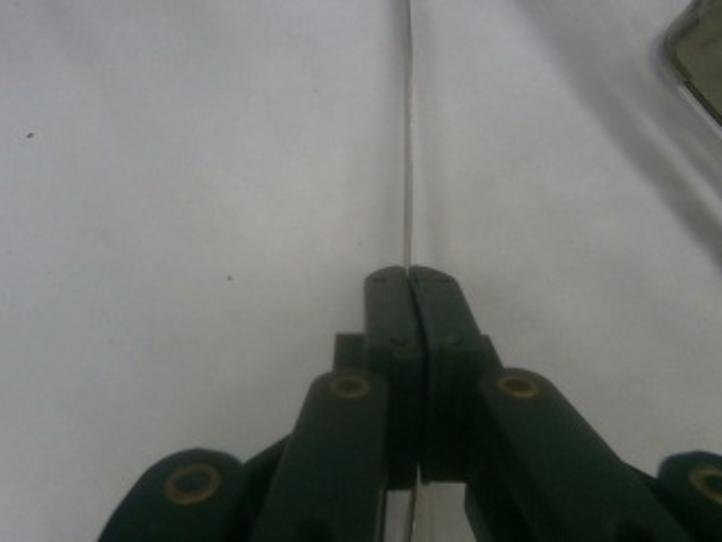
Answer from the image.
**distance from the spoon near (409,136) to the point at (197,276) (cm)? Leave out the unit.**
6.6

**Where along the depth axis is the point at (23,317), counting from the camera (cm)? Leave out the unit.**
12.5

**Depth reading at the spoon near (409,136) (cm)? Leave out the unit.**
12.9

**Find the depth of the point at (580,324). Use cm. Leave out the unit.**
12.0

